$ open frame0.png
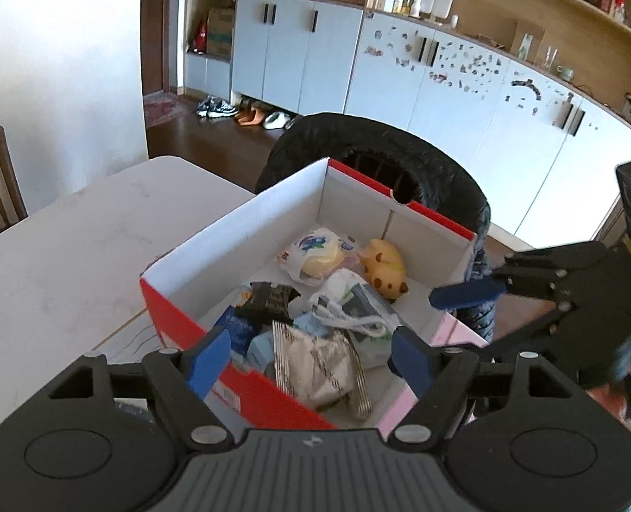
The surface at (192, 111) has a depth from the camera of 250 cm.
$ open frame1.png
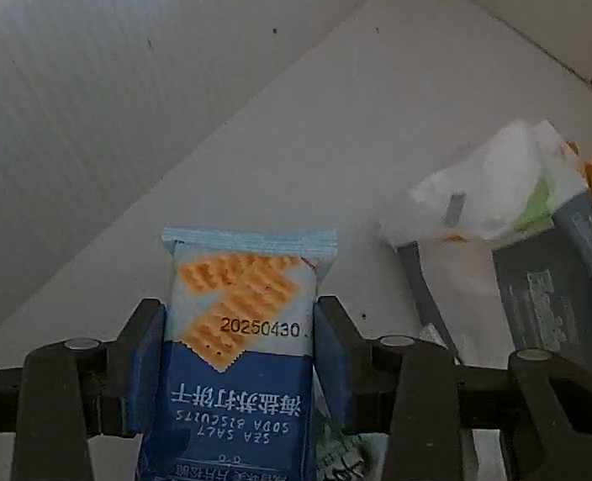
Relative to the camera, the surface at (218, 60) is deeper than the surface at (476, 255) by 3 cm.
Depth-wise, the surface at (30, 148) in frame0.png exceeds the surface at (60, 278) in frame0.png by 44 cm.
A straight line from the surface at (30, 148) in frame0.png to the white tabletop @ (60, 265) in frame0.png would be 81 cm long.
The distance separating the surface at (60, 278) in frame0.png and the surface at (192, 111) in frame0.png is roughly 254 cm.
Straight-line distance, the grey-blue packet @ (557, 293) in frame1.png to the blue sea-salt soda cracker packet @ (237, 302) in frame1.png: 8 cm.
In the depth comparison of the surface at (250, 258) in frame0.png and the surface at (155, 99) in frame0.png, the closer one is the surface at (250, 258) in frame0.png.
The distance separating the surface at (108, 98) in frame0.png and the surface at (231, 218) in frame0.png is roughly 105 cm.
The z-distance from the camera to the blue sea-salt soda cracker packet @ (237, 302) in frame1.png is 15 cm.
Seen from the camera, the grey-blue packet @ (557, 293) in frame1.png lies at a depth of 16 cm.
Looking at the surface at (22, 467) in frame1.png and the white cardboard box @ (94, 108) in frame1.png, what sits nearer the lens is the surface at (22, 467) in frame1.png.
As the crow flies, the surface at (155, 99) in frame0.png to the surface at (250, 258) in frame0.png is 292 cm.
